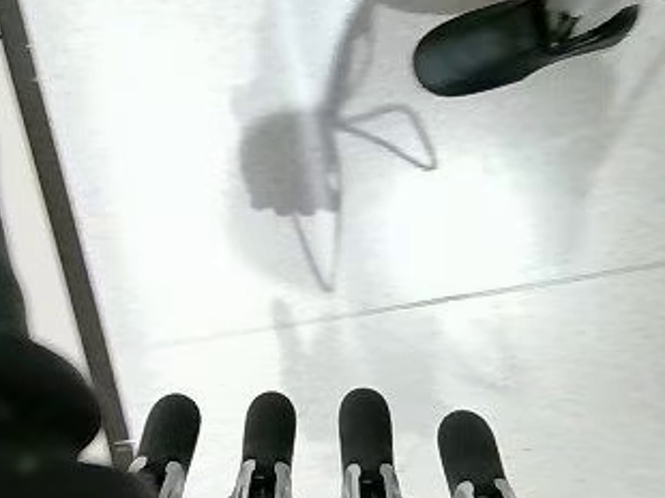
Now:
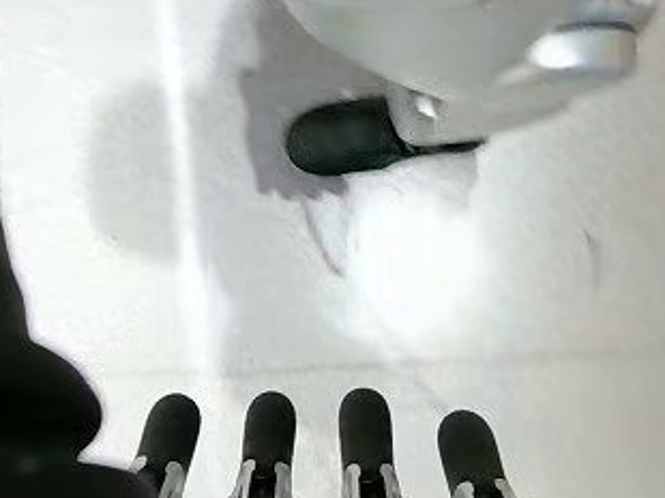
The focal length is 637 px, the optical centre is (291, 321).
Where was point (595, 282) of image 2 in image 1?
out of view
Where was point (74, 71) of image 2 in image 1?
[191, 20]
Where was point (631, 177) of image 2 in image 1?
out of view
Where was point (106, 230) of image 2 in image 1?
[234, 178]
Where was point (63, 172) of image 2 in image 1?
[187, 124]
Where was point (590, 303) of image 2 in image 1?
out of view
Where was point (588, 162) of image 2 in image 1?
out of view
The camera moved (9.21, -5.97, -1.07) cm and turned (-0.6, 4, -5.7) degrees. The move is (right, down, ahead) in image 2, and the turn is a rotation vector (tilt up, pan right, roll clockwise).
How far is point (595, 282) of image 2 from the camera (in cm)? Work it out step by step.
In image 1: out of view, so can't triangulate
Depth ≈ 56.6 cm
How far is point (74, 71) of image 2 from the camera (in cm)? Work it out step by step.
In image 1: (191, 20)
Lens distortion: small
With the camera's turn undone = (191, 20) rotated by (0.6, -4, 5.7) degrees = (176, -3)
Disparity in x = 176 − 74 = 102 px
Pixels from centre = 176 − 291 = -115 px
Depth = (focal length × move right − pixels from centre × move ahead) / disparity = (637 × 9.21 − (-115) × (-1.07)) / 102 = (5866.77 − 123.05) / 102 = 5743.72 / 102 = 56.3 cm
